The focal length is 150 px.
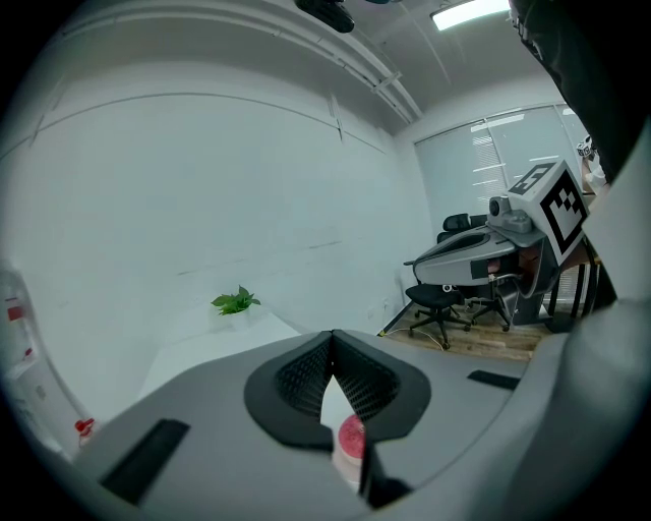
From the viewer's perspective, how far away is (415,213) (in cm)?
214.4

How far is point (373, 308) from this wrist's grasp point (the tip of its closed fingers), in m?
1.508

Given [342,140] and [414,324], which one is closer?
[342,140]

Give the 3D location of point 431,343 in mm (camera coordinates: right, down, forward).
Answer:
(1046, 863, 1247)

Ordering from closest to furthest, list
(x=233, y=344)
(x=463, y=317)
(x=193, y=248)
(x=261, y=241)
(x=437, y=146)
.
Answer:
(x=233, y=344) < (x=193, y=248) < (x=261, y=241) < (x=463, y=317) < (x=437, y=146)

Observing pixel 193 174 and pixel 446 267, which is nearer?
pixel 446 267

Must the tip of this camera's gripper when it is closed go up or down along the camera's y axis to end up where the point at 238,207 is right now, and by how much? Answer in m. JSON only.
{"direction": "up", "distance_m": 0.318}

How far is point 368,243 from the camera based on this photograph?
4.655ft

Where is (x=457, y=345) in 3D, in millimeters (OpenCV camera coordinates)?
(1241, 842, 1086)

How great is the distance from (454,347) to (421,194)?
204.1 cm

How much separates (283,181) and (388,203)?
1312 mm

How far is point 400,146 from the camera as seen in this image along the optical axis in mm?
2024

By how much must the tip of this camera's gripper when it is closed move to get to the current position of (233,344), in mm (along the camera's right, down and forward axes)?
(-386, 296, 401)

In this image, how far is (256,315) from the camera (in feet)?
2.453

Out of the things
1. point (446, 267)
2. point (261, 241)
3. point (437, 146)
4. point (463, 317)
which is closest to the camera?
point (446, 267)

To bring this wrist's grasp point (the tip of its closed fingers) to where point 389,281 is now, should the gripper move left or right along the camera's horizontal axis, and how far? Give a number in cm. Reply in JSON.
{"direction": "right", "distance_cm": 69.2}

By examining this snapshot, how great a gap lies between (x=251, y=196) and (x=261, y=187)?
8.5 centimetres

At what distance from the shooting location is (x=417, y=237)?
2202 millimetres

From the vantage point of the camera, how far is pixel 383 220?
1619mm

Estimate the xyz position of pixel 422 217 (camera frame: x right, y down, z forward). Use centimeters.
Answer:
(144.9, -61.9, 208.1)

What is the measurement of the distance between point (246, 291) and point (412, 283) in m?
2.251

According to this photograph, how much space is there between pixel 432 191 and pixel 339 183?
1678mm

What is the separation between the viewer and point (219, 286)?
2.139 feet

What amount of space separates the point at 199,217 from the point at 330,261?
2.751ft

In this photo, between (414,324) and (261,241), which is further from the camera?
(414,324)

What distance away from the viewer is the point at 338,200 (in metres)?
1.173

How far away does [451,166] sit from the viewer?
1609mm
